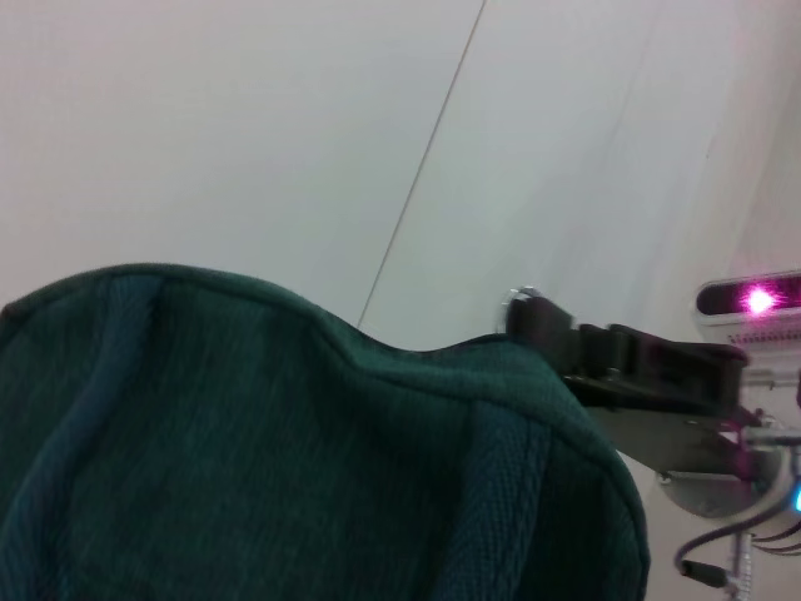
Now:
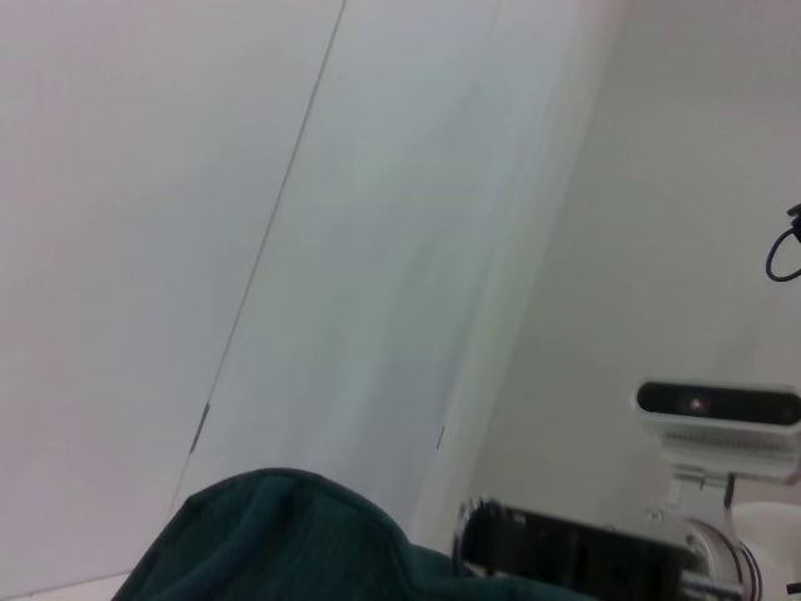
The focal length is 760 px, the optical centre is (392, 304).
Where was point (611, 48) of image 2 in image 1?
[790, 93]
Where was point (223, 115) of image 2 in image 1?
[357, 103]
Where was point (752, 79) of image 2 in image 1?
out of view
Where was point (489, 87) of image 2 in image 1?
[643, 113]
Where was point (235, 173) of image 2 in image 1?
[368, 160]
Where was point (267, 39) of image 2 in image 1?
[402, 37]
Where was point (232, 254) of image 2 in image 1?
[362, 240]
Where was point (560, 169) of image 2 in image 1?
[731, 215]
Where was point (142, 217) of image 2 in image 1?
[277, 187]
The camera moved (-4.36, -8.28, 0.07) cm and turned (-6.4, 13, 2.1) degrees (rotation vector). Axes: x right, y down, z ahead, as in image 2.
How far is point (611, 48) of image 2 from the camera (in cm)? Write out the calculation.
Same point in image 1: (790, 93)
Lens distortion: small
Without the rotation = (790, 93) rotated by (6.4, -13, -2.1) degrees = (592, 10)
Disparity in y = 10 − 48 = -38 px
Pixels from centre = 10 − 304 = -294 px
Depth = (focal length × move down − pixels from centre × move ahead) / disparity = (760 × (-8.28) − (-294) × 0.07) / (-38) = (-6292.8 − (-20.58)) / (-38) = -6272.22 / (-38) = 165.1 cm
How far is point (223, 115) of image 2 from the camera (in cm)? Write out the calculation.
Same point in image 1: (357, 103)
Lens distortion: small
Without the rotation = (357, 103) rotated by (6.4, -13, -2.1) degrees = (165, 4)
Disparity in y = 4 − 115 = -111 px
Pixels from centre = 4 − 304 = -300 px
Depth = (focal length × move down − pixels from centre × move ahead) / disparity = (760 × (-8.28) − (-300) × 0.07) / (-111) = (-6292.8 − (-21)) / (-111) = -6271.8 / (-111) = 56.5 cm
